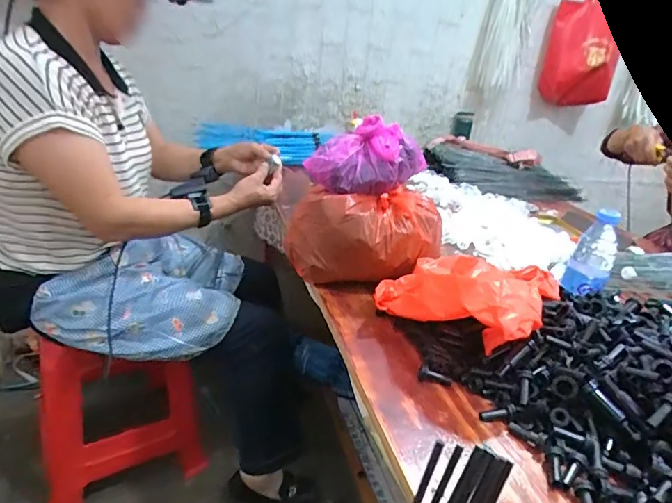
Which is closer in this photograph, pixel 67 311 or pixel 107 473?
pixel 67 311

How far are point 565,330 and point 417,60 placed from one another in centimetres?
120.5

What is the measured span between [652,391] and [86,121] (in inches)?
33.66

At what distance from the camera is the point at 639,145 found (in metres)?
1.17

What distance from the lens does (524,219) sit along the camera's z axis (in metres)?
1.06

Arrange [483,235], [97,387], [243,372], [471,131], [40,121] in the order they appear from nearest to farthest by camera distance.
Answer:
[40,121]
[483,235]
[97,387]
[243,372]
[471,131]

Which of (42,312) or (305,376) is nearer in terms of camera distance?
(42,312)

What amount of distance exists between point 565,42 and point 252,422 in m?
1.60

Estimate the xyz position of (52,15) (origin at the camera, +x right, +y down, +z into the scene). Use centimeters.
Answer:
(-46.7, -38.9, 74.9)

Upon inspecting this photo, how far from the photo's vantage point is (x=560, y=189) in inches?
55.09

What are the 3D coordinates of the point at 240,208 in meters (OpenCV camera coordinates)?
(-0.195, -0.087, 0.928)

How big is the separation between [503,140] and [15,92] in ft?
5.07

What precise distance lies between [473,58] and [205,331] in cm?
126.0

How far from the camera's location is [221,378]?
1.41 m

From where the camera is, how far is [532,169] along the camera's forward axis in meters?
1.46

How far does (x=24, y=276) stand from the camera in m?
0.85

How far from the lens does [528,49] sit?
1530mm

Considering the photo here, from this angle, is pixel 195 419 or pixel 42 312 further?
pixel 195 419

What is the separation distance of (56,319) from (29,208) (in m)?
0.21

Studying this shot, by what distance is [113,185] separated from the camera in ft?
2.65

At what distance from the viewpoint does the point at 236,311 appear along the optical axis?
3.194ft

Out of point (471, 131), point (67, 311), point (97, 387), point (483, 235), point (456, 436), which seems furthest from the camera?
point (471, 131)

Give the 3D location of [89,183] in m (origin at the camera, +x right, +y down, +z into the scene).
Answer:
(-0.415, -0.115, 0.765)
